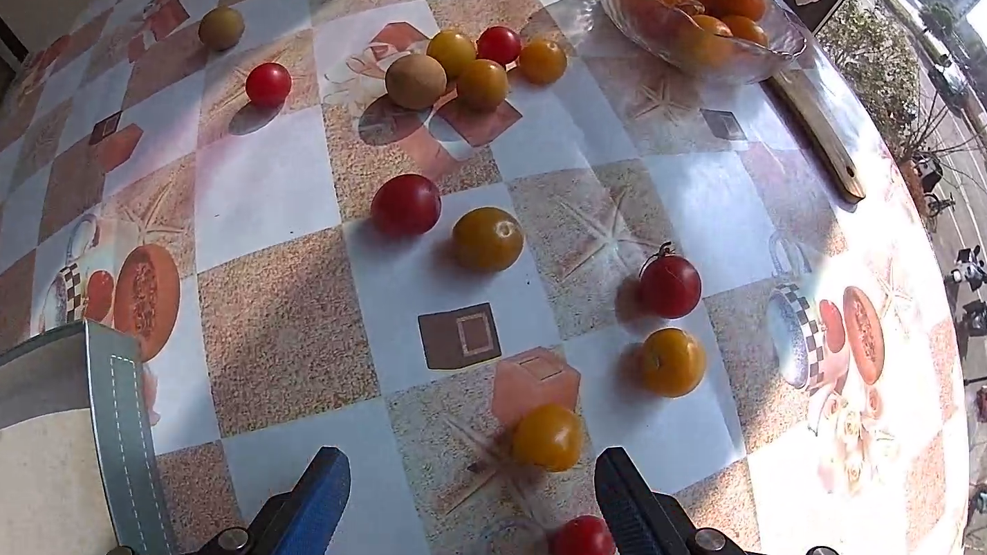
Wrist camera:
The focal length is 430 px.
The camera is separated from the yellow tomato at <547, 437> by 12.4 centimeters.
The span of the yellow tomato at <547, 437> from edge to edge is 2.3 centimeters.
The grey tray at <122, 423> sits 11.3 centimeters from the camera.
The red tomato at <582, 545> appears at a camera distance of 11.9 centimeters.
